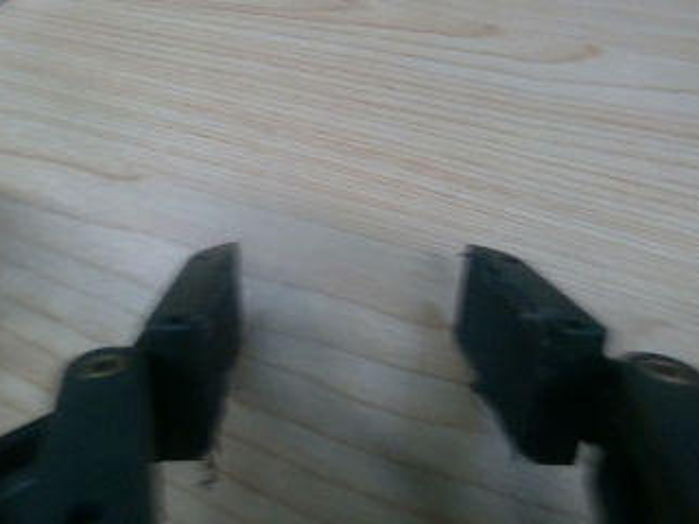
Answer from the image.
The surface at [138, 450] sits 0.049 meters from the camera.
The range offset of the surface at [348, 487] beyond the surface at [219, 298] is 0.021 meters.
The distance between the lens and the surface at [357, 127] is 0.140 meters.
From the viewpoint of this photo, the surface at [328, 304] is 0.113 meters away.
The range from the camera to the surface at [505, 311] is 0.078 meters.
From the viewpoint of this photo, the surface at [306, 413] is 0.101 meters away.
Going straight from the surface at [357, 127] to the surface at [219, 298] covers 0.082 meters.
